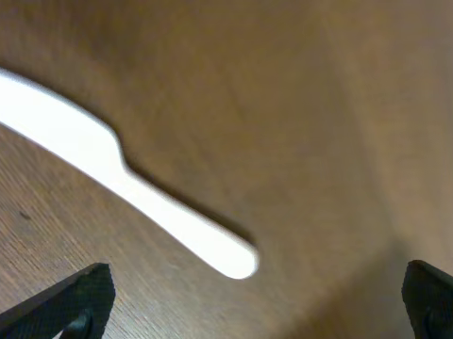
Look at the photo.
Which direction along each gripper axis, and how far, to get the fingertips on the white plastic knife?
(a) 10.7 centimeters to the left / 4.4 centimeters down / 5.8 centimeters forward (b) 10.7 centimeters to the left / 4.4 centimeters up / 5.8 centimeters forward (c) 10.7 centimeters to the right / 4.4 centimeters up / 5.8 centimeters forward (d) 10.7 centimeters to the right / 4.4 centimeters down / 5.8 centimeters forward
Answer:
(b) 10.7 centimeters to the left / 4.4 centimeters up / 5.8 centimeters forward
